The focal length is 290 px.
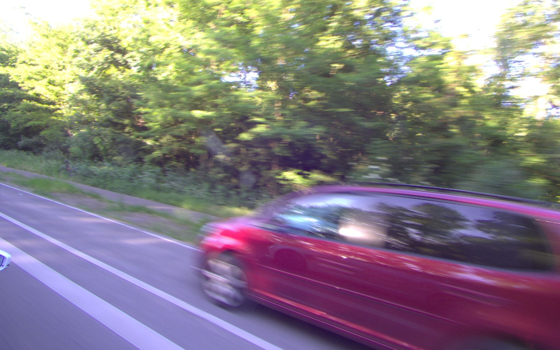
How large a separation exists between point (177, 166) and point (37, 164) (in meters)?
12.5

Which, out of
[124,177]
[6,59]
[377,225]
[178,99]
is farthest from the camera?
[6,59]

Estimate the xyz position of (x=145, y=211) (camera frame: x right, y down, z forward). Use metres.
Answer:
(-4.58, 0.94, 9.70)

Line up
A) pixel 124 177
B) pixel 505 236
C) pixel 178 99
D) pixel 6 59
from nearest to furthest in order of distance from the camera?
1. pixel 505 236
2. pixel 178 99
3. pixel 124 177
4. pixel 6 59

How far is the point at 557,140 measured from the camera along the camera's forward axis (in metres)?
11.7

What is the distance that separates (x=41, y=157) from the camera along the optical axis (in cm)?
2334

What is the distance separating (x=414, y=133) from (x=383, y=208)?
864cm

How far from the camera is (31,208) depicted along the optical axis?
7658 millimetres

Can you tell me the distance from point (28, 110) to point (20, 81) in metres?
5.47

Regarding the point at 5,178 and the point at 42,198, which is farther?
the point at 5,178

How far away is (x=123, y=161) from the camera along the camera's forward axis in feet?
54.1

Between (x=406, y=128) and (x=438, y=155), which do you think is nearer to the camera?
(x=406, y=128)

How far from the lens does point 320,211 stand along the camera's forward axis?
174 inches

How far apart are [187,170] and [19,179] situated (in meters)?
8.26

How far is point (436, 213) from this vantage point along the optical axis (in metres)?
2.46

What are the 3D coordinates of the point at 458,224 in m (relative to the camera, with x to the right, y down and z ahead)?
(1.46, 0.33, 2.38)

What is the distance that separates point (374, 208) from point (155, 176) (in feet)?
45.1

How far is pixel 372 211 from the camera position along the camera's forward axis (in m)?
2.68

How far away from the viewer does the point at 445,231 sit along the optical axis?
237cm

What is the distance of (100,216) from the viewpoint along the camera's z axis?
7.98 meters

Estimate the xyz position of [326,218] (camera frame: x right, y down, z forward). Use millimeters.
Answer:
(707, 537, 4465)

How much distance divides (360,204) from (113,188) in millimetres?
15136

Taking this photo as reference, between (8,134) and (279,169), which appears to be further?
(8,134)
